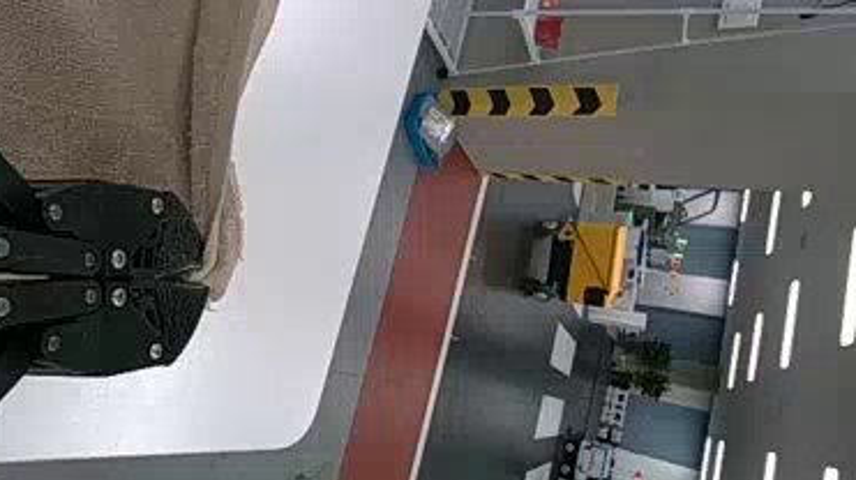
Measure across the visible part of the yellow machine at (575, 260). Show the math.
True size ≈ 68.2 cm
Edges: (571, 300), (580, 222)
Size in pixels = √((580 - 571)² + (300 - 222)²) = 79 px
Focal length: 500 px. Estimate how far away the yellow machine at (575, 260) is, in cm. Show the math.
Distance from the camera = focal length × true size / size in pixels = 500 × 68.2 / 79 = 431.6 cm
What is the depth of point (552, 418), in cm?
683.7
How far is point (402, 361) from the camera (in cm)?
257.7
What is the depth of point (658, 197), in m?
9.076
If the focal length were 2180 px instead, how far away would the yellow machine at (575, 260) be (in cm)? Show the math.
Distance from the camera = focal length × true size / size in pixels = 2180 × 68.2 / 79 = 1882.0 cm
